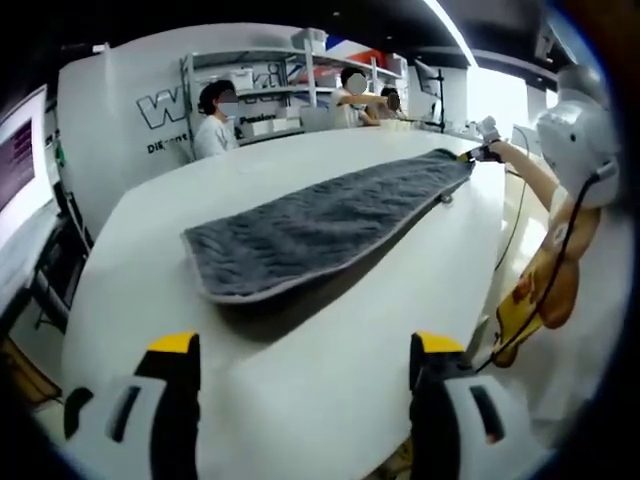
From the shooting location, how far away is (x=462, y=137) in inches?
97.36

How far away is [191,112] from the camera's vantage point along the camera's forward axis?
1883 millimetres

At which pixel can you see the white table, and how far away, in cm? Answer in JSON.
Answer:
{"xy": [331, 380], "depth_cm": 11.3}

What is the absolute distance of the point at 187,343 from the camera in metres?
0.08

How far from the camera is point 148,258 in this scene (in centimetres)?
23.9

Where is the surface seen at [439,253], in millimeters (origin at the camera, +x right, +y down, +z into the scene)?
(140, 16, 205)

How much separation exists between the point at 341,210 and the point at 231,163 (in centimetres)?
58.6

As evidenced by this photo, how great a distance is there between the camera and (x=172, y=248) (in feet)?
0.84

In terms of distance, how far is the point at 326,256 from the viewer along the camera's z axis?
0.631 ft

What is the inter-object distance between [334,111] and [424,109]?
421.5cm

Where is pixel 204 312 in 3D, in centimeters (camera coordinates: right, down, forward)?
(-9.9, 6.6, 16.4)

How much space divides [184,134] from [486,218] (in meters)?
2.81

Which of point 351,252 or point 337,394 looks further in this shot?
point 351,252

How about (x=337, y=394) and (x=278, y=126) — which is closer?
(x=337, y=394)

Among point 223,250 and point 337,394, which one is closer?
point 337,394

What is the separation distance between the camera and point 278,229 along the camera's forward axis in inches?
8.93

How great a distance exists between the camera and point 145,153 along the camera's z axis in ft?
5.56

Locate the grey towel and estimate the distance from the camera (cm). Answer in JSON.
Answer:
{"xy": [320, 226], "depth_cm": 22.6}
